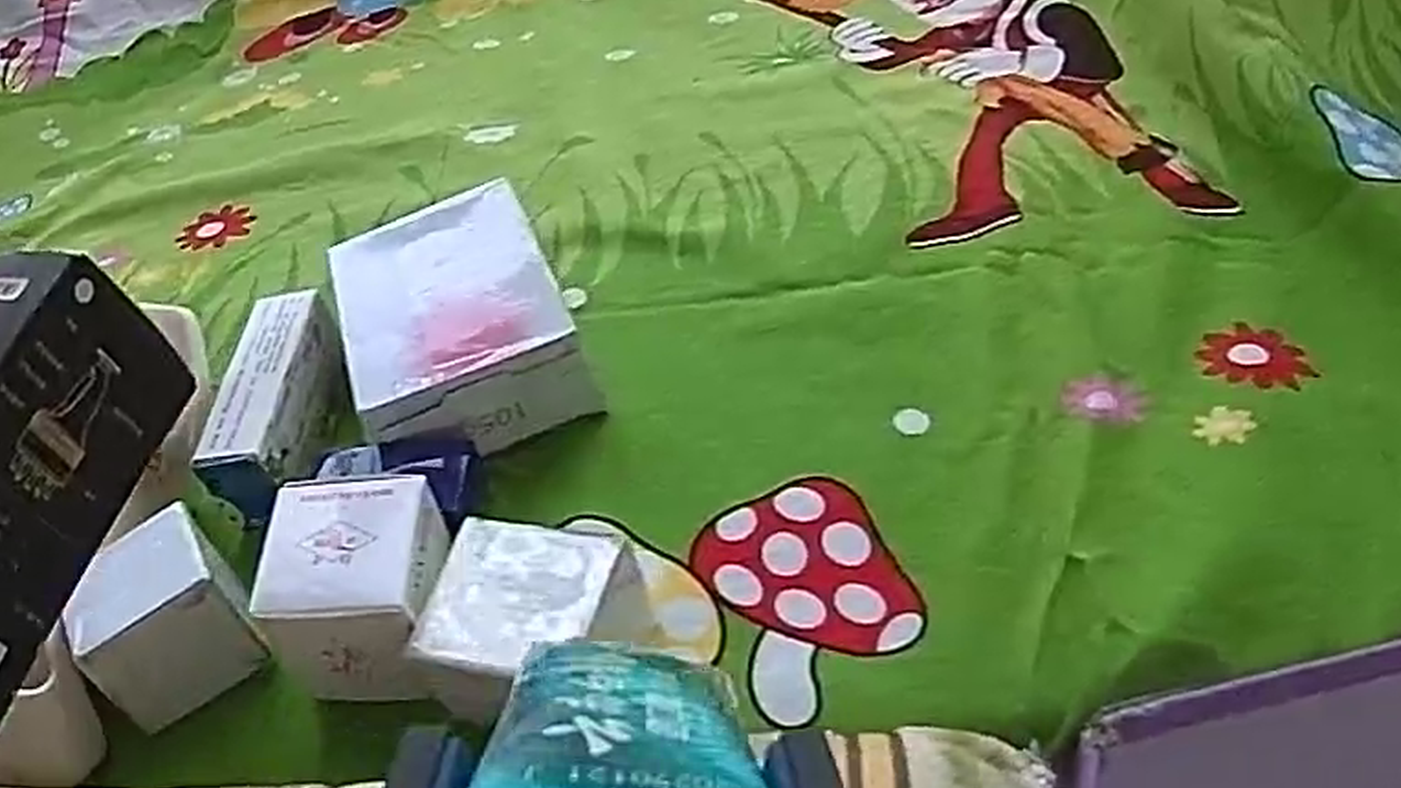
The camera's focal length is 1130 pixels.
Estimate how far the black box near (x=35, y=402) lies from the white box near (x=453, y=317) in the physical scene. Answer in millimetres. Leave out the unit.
165
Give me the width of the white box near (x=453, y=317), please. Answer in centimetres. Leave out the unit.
6.5
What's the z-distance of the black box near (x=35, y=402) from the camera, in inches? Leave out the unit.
6.8
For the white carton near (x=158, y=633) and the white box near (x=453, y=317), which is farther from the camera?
white box
